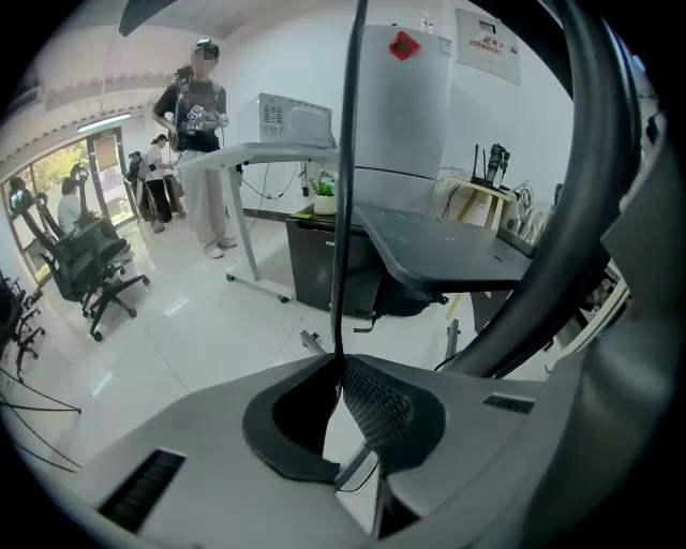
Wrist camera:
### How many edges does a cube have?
12 edges

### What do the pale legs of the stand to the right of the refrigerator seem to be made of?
They seem to be made of wood.

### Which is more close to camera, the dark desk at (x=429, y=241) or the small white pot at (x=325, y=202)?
The dark desk

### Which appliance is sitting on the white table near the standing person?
a white microwave

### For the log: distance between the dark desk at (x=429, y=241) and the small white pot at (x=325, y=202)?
55.9 cm

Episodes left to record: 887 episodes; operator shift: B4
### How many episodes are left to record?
There are 887 episodes left to record.

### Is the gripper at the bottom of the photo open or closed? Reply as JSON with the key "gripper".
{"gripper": "closed"}

